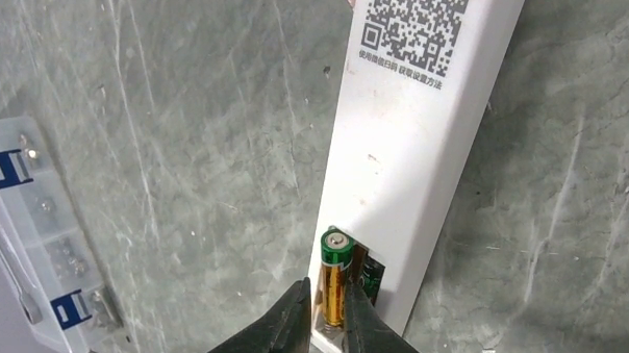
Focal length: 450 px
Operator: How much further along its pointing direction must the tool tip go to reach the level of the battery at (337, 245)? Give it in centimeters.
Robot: 0.7 cm
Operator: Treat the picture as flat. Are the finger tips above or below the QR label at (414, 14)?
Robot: below
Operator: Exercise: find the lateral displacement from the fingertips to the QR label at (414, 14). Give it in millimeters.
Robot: right by 22 mm
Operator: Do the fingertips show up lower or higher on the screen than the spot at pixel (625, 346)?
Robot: higher
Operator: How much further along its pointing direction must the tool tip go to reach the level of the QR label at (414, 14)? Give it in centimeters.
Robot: 2.3 cm
